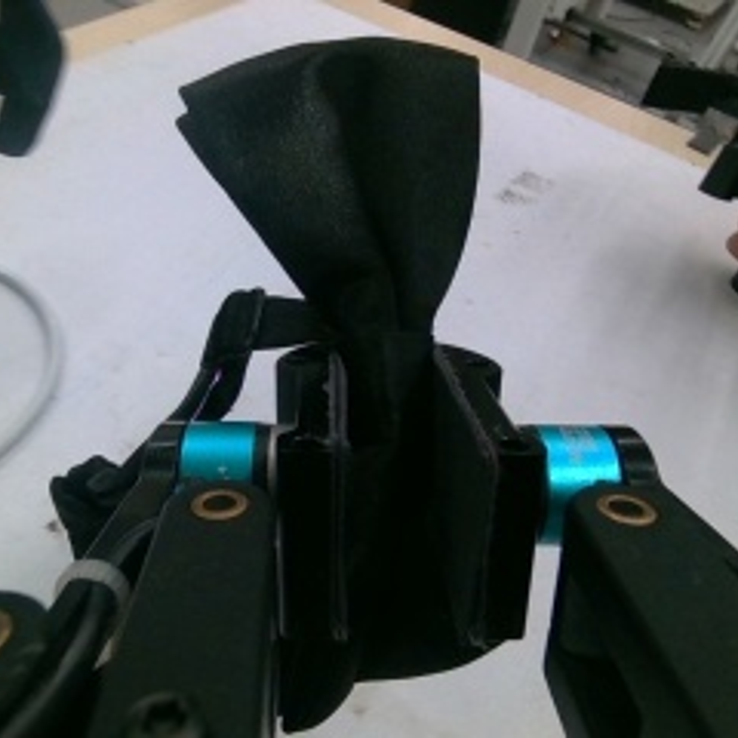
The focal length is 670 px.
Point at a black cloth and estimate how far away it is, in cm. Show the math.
Pixel: (333, 130)
Edge pixels: (319, 45), (427, 673)
Apparent size = sqrt((427 - 319)**2 + (673 - 45)**2) = 637 px
Physical size ~ 8.3 cm
Depth = focal length * physical size / apparent size = 670 * 8.3 / 637 = 8.7 cm
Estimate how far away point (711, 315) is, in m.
0.38
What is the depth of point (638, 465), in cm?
7.9
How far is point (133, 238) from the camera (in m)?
0.34
